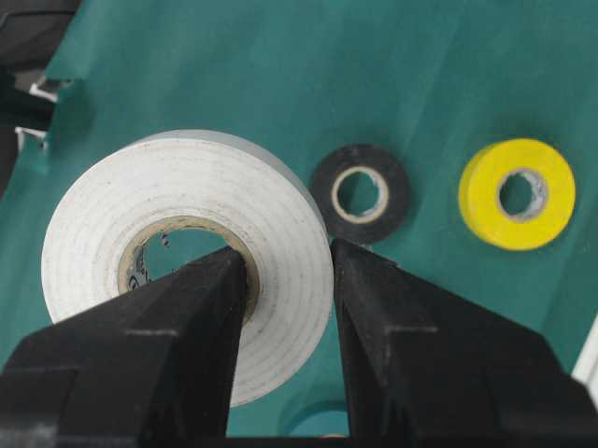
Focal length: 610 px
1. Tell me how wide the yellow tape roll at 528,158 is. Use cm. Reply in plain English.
To grasp the yellow tape roll at 528,158, the gripper must open about 7.4 cm.
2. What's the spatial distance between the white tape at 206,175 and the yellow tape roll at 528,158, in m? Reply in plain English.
Straight-line distance, the white tape at 206,175 to the yellow tape roll at 528,158: 0.306 m.
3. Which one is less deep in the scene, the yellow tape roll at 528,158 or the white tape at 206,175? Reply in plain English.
Between the yellow tape roll at 528,158 and the white tape at 206,175, the one more in the foreground is the white tape.
